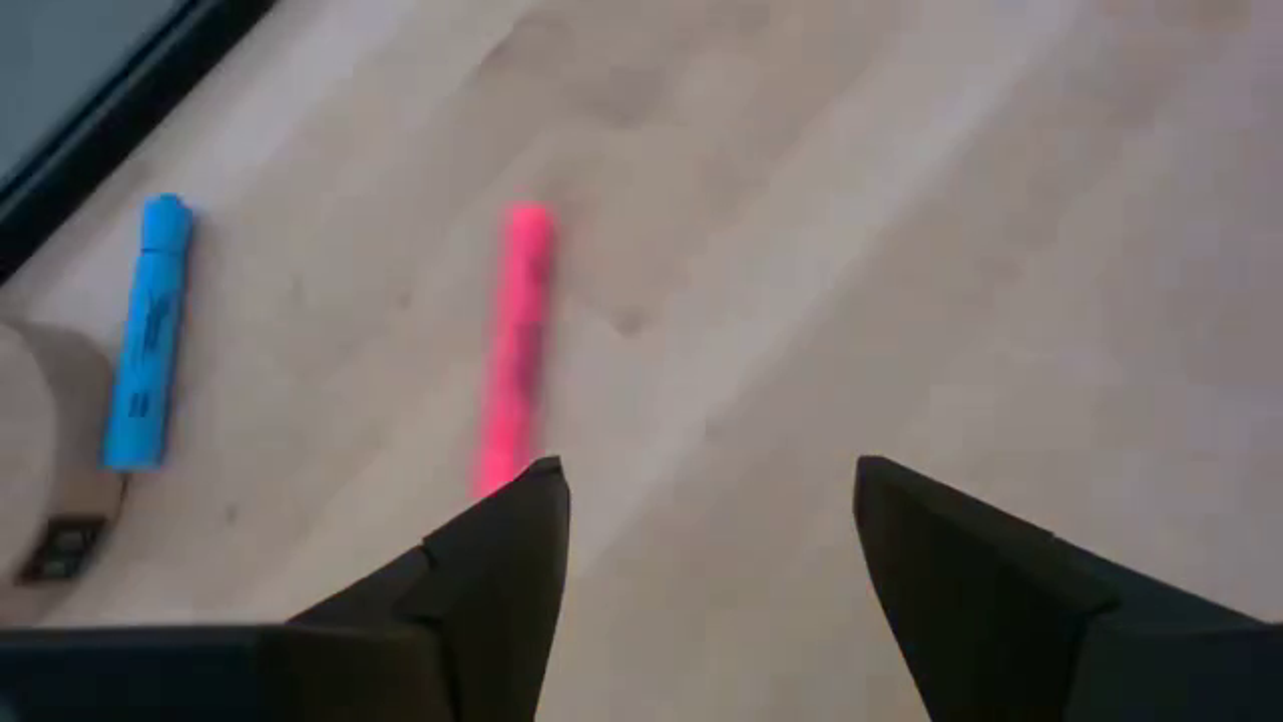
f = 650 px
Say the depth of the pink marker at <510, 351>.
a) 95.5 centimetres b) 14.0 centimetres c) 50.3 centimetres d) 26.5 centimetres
d)
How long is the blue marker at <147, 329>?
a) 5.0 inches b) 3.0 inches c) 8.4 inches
a)
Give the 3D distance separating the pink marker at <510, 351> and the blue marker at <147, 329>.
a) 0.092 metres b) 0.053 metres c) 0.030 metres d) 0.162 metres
d)
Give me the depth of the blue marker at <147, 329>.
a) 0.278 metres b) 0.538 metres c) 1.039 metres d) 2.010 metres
a)
